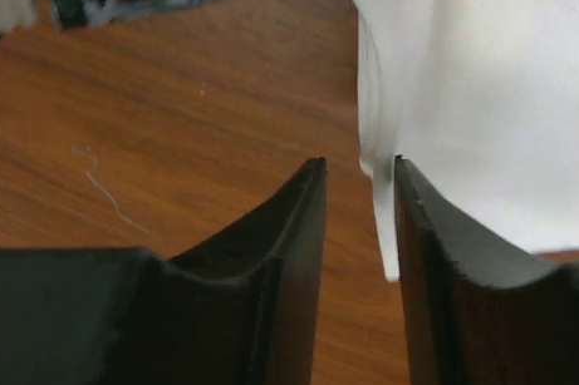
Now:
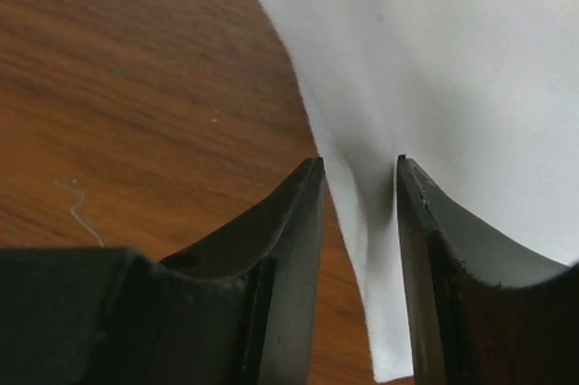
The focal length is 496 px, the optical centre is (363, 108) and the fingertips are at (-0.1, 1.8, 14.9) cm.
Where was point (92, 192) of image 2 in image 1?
[103, 158]
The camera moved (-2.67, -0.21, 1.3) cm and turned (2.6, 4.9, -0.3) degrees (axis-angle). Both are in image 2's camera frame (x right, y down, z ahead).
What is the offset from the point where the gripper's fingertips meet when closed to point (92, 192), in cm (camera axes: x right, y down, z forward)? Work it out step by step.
Match in image 1: (103, 158)
Lens distortion: small
Without the rotation = (103, 158) rotated by (-2.6, -4.9, 0.3) degrees = (44, 182)
Disparity in x = 44 - 92 = -48 px
Pixels from centre = 44 - 363 = -319 px
Depth = (focal length * move right - pixels from centre * move ahead) / disparity = (496 * (-2.67) - (-319) * 1.3) / (-48) = (-1324.32 - (-414.7)) / (-48) = -909.62 / (-48) = 19.0 cm
Right of the camera = (x - centre x) * depth / focal length = (92 - 363) * 19.0 / 496 = -10.4 cm
Down from the camera = (y - centre y) * depth / focal length = (192 - 108) * 19.0 / 496 = 3.2 cm
Offset = (right, down, depth) - fingertips = (-10.4, 3.2, 19.0) - (-0.1, 1.8, 14.9) = (-10.3, 1.4, 4.1) cm
Would the fingertips close on that exact spot? no
